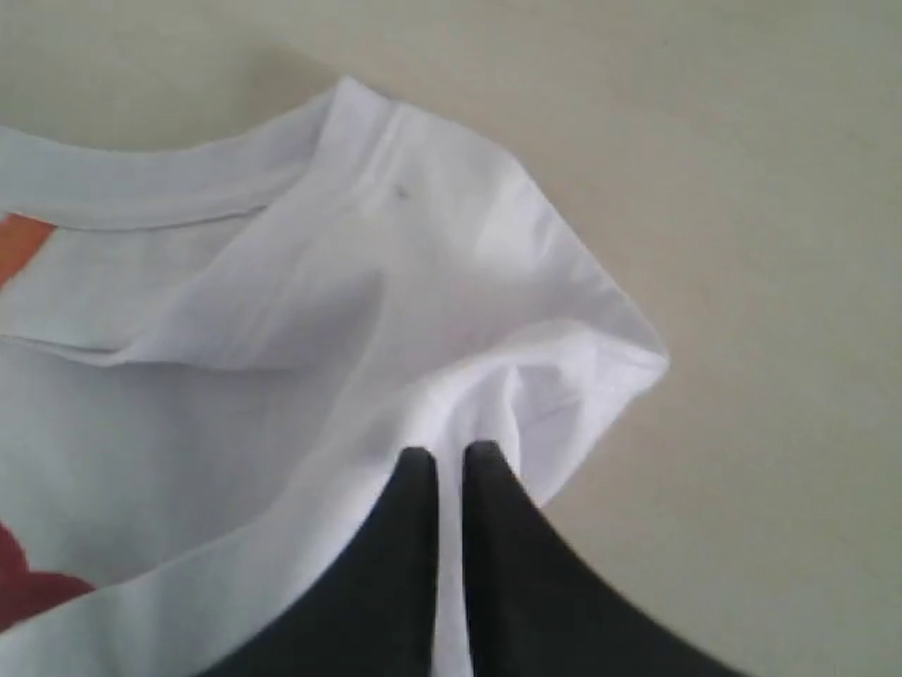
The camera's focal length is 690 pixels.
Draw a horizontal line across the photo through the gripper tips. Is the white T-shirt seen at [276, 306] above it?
Yes
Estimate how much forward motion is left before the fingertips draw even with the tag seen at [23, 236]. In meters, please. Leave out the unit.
0.099
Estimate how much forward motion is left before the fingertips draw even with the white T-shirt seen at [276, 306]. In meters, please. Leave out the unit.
0.073
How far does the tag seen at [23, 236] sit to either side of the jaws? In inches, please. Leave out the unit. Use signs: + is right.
-4.9
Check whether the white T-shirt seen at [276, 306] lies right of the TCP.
No
